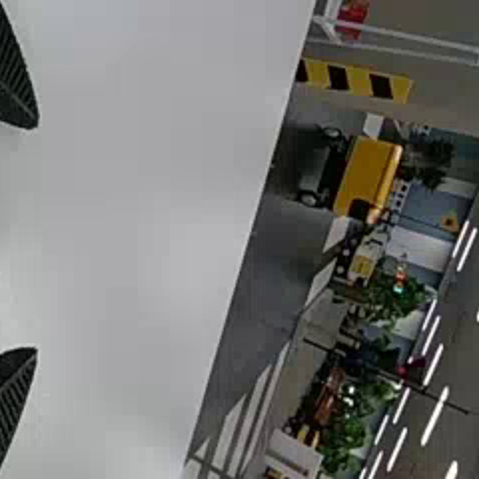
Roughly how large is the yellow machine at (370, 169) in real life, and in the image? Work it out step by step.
Actual size ≈ 67.2 cm
Endpoints: (356, 216), (379, 142)
Apparent size = √((379 - 356)² + (216 - 142)²) = 77 px
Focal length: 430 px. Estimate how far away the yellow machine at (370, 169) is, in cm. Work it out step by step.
Depth = focal length · actual size / apparent size = 430 · 67.2 / 77 = 375.3 cm
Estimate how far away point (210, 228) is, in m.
0.42
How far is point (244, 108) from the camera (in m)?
0.40
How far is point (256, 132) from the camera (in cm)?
44.4
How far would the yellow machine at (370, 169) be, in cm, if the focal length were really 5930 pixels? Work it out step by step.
Depth = focal length · actual size / apparent size = 5930 · 67.2 / 77 = 5175.3 cm
